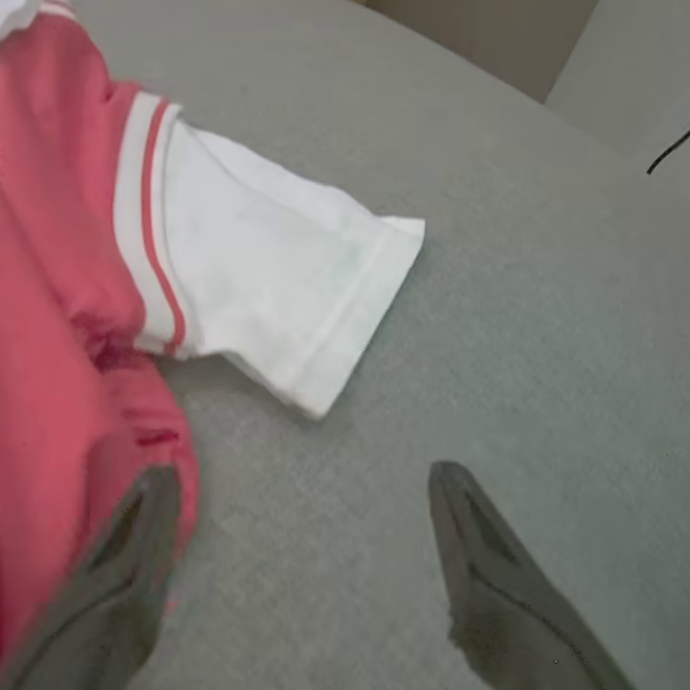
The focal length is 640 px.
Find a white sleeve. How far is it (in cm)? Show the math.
Position in the image: (290, 264)
Endpoints: (158, 231), (377, 323)
Size in pixels = sqrt((377 - 158)**2 + (323 - 231)**2) = 238 px
True size ~ 8.3 cm
Distance = focal length * true size / size in pixels = 640 * 8.3 / 238 = 22.3 cm
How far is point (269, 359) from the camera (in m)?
0.193
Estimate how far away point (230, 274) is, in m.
0.218
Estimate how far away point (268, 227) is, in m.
0.238
